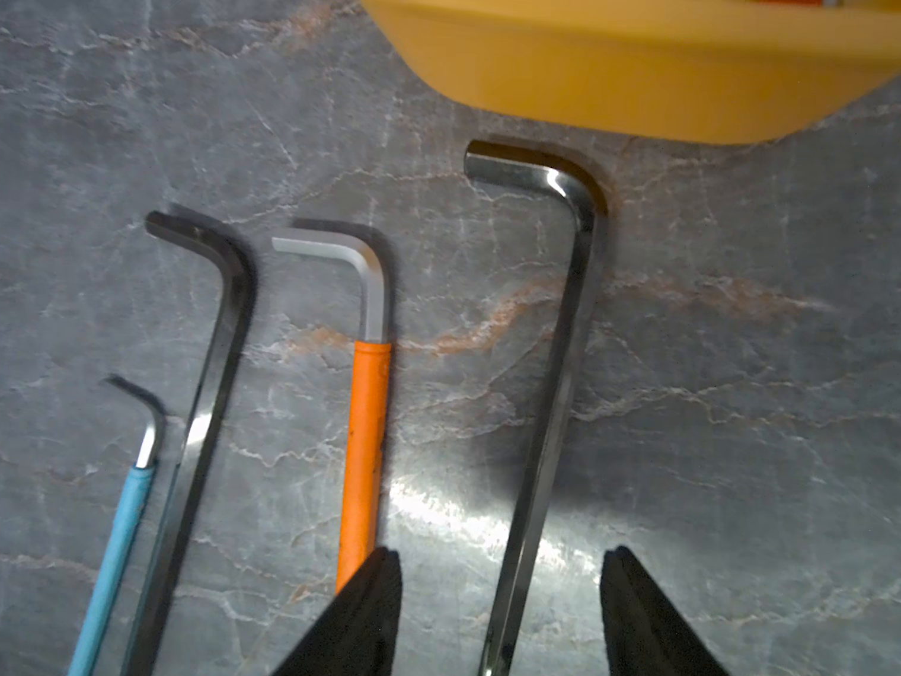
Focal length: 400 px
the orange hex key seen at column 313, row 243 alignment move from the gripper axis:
left: 5.9 centimeters, up: 5.9 centimeters
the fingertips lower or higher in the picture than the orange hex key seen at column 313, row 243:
lower
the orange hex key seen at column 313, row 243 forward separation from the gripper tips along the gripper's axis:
6.7 centimeters
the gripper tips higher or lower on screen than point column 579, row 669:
higher
